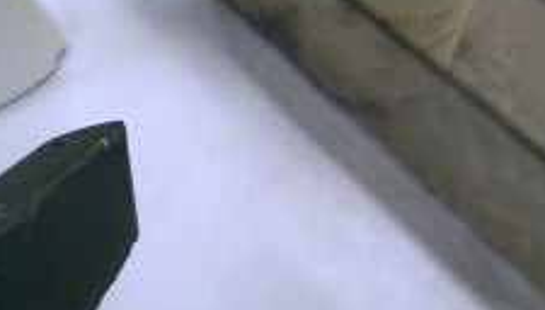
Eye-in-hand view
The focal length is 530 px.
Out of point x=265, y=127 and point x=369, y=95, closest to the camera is point x=369, y=95.
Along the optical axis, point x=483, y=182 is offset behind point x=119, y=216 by 97 mm.
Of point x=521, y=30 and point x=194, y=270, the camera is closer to point x=194, y=270.
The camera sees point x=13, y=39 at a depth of 241 mm.
